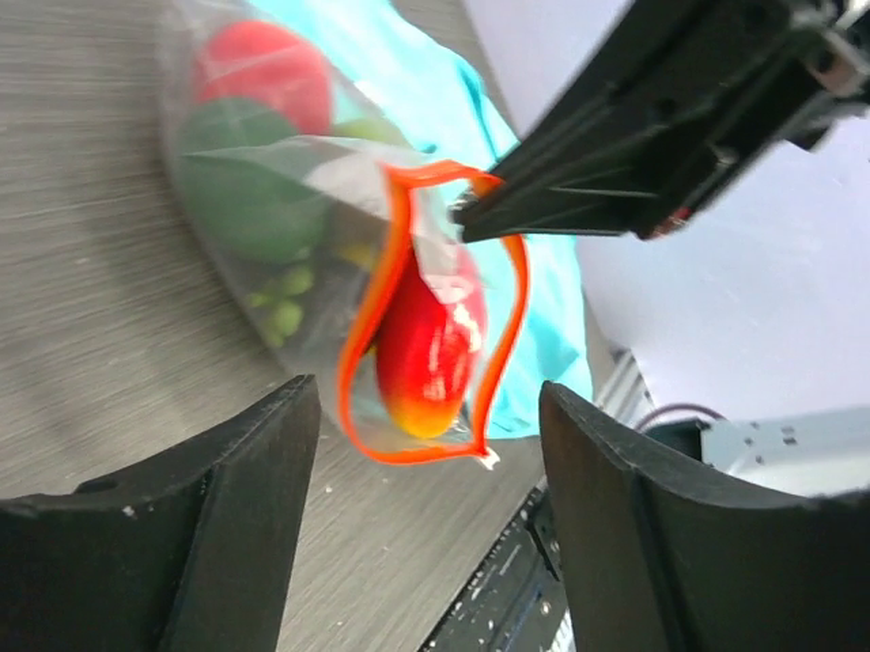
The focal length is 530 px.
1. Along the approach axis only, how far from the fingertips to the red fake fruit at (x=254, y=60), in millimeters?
Approximately 203mm.
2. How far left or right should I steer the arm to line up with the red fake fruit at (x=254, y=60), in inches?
3.7in left to line up with the red fake fruit at (x=254, y=60).
